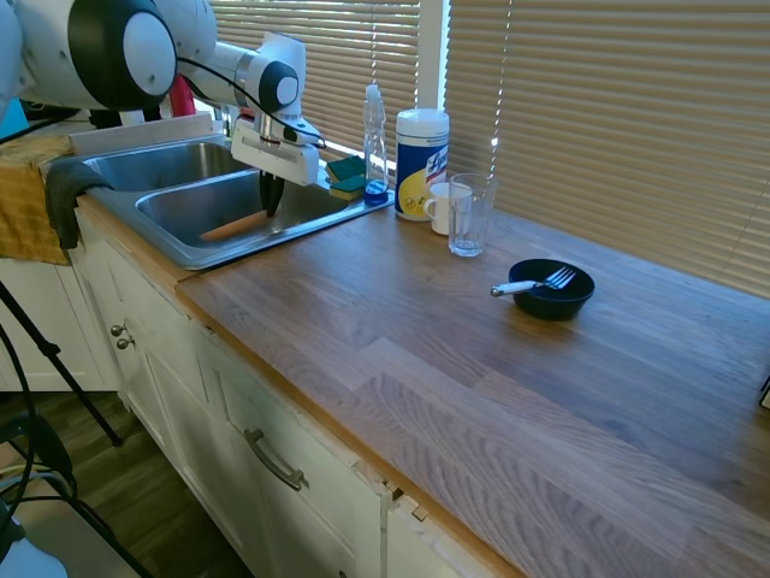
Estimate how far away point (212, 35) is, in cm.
58.6
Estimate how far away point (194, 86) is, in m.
0.805
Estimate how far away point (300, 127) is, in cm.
90.0
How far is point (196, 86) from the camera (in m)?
0.803
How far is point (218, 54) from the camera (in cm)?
78.0
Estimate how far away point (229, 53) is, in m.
0.780
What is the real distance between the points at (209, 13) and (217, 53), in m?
0.224
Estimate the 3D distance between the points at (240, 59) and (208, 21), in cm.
21.0
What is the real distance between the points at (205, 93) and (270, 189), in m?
0.223
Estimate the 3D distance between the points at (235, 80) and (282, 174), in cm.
20.5
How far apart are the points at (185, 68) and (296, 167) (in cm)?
33.8
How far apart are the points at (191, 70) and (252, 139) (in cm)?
34.8
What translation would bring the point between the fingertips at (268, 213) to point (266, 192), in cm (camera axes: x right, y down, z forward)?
0.3, -4.0, -3.2
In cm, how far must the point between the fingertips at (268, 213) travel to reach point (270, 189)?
6.0
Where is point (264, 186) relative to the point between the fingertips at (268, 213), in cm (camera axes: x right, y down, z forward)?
-0.2, -5.2, -3.4
